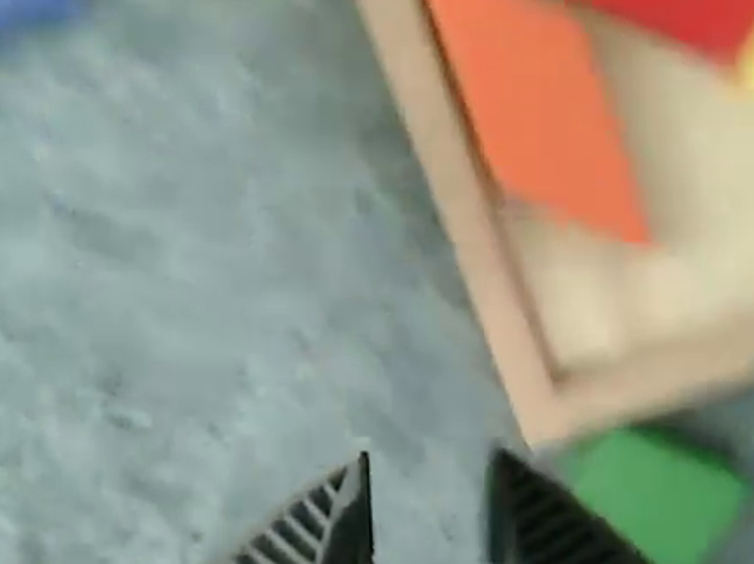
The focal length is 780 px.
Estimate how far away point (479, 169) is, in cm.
16.6
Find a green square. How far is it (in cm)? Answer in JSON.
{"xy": [655, 495], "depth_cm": 18.1}
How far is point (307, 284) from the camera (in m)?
0.179
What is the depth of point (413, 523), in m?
0.195
